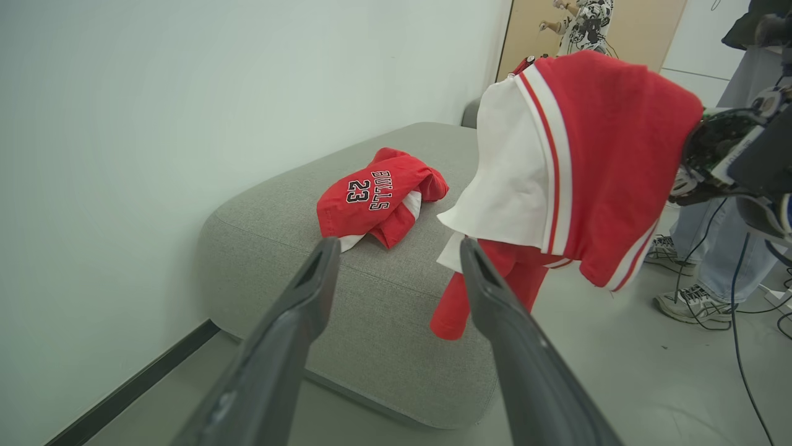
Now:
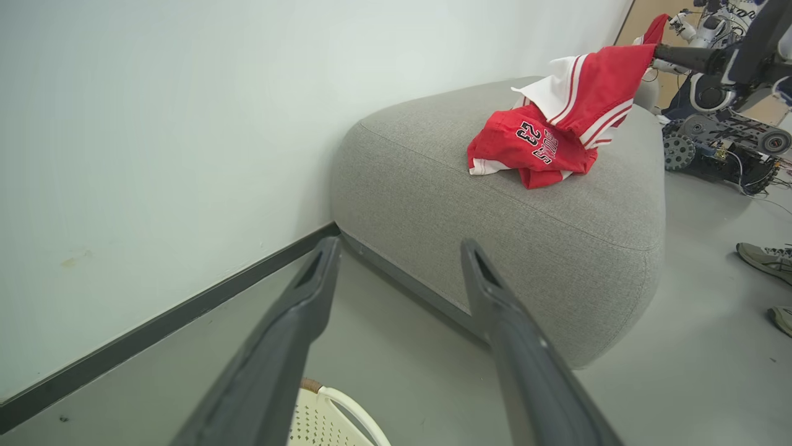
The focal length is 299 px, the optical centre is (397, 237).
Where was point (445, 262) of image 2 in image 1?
[324, 346]
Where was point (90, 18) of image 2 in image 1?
out of view
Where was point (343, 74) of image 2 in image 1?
[187, 167]
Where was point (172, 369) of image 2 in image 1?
out of view
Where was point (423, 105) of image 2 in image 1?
[285, 182]
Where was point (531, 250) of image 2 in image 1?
[394, 324]
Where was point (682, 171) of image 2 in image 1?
hidden
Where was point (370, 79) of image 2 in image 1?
[225, 164]
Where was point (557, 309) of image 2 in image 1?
[433, 376]
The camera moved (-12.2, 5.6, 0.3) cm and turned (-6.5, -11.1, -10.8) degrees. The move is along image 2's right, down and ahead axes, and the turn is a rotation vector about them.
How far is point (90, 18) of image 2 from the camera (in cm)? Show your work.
Match in image 1: out of view, so can't triangulate
Depth by eye ≈ 24.6 cm
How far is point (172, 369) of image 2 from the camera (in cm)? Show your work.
Match in image 1: out of view, so can't triangulate
Depth by eye ≈ 43.9 cm
